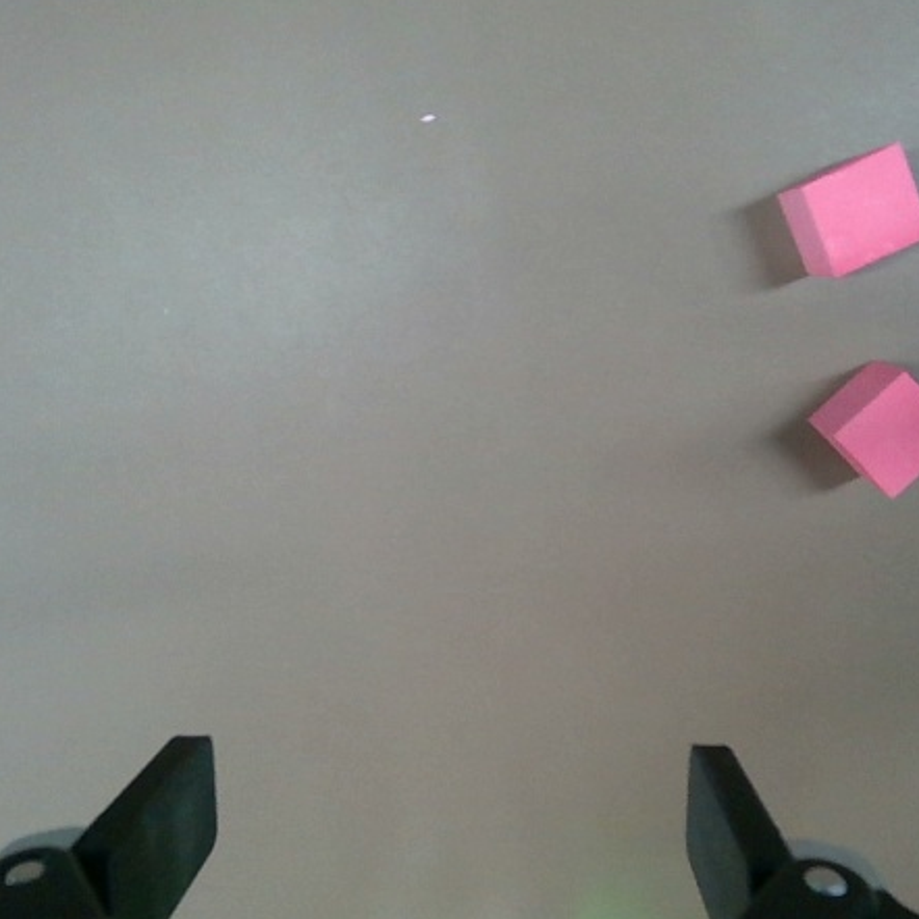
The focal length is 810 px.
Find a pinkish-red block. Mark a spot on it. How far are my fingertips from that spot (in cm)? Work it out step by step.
Where the fingertips would meet: at (452, 785), depth ≈ 16.4 cm
Pinkish-red block: at (855, 213), depth ≈ 48.1 cm
Forward = object depth - fingertip depth = 48.1 - 16.4 = 31.7 cm
Right of the fingertips ≈ 22.2 cm
Down from the fingertips ≈ -22.3 cm
Total distance = √(forward² + right² + down²) = √(31.7² + 22.2² + (-22.3)²) = 44.7 cm
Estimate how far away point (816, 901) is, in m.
0.101
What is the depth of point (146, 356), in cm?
59.5
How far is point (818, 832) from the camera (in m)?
0.656
